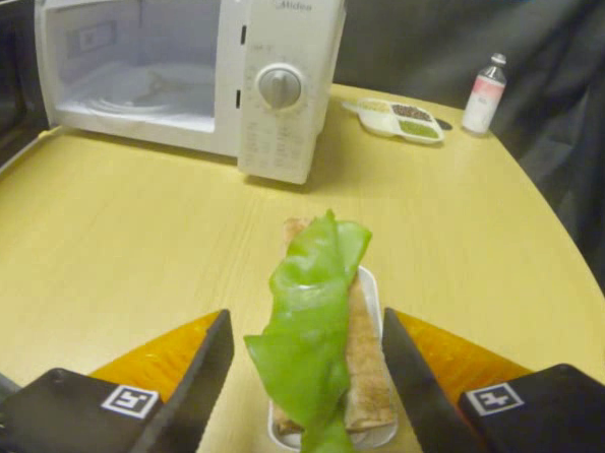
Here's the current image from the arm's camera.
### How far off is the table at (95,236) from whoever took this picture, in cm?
28.1 cm

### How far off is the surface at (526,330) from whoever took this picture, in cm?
25.7 cm

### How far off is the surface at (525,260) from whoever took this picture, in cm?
33.4 cm

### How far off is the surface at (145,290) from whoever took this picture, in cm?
25.2 cm

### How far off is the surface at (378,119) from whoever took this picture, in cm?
54.6 cm

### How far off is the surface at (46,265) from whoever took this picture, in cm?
24.0 cm

